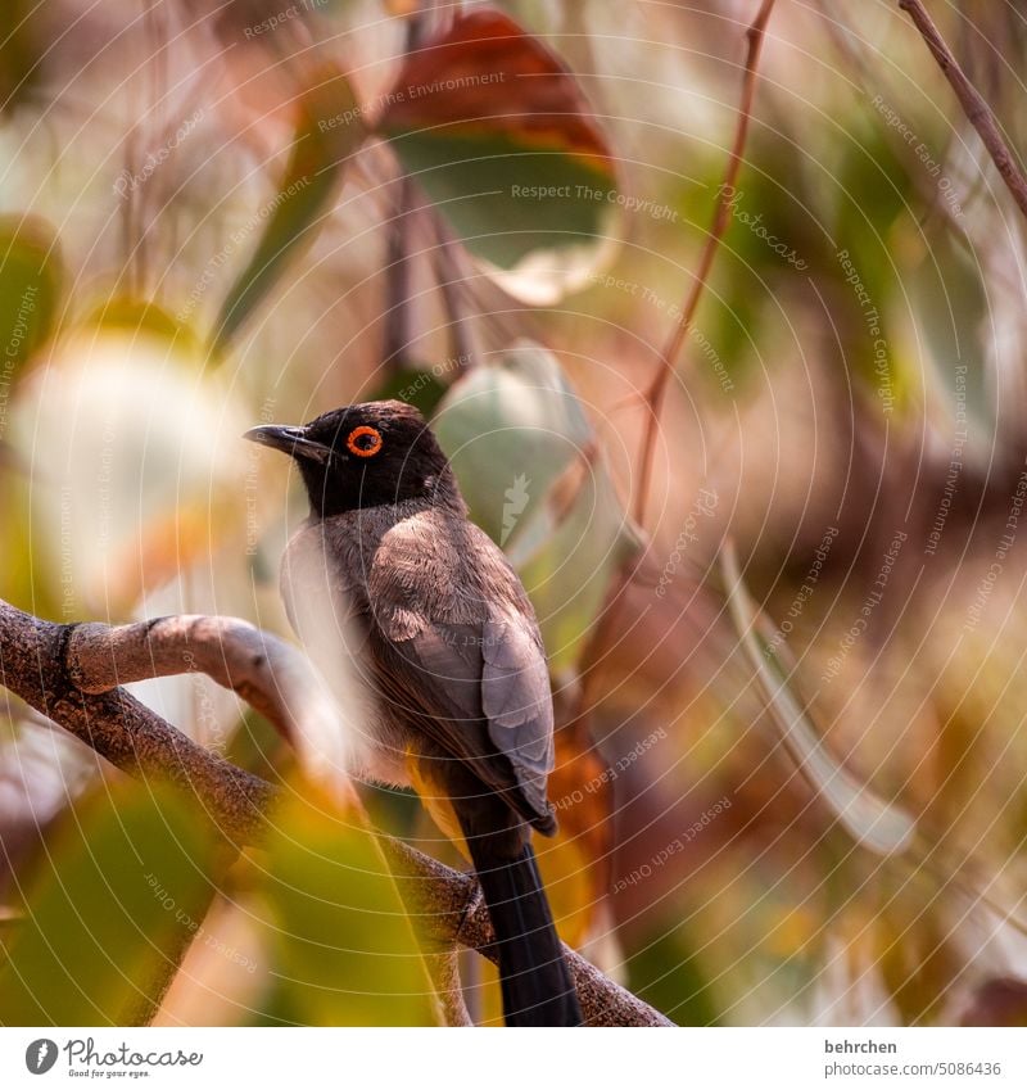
Calculate the distance from the surface at (93,281) to the bulbul @ (437,663). A rough figure will do. Approximately 13 cm.
What is the depth value of the bulbul? A rough figure will do. Estimated at 41 cm.
Work out how far the surface at (755,170) is from the surface at (926,886). A rough figure will do. Approximately 20 cm.
What's the range from the camera to the surface at (755,170)? A rough figure will do. It's about 44 cm away.
What's the distance from my viewpoint to the surface at (926,886)? A rough figure will do. About 45 cm from the camera.
